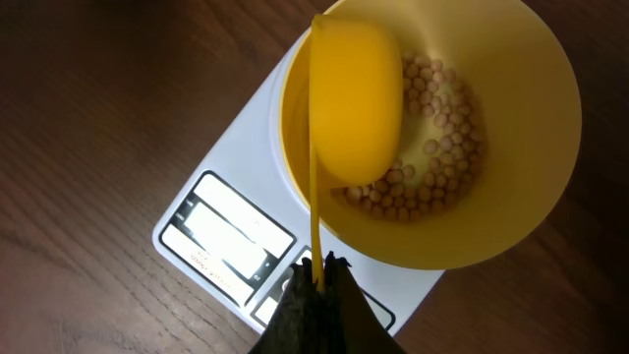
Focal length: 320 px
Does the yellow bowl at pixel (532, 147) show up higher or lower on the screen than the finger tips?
Higher
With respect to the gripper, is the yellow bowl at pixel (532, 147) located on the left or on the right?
Right
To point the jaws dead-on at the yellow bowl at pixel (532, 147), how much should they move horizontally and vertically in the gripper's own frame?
Right: 9.6 centimeters, up: 2.5 centimeters
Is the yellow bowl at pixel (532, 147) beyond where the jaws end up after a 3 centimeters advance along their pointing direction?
Yes
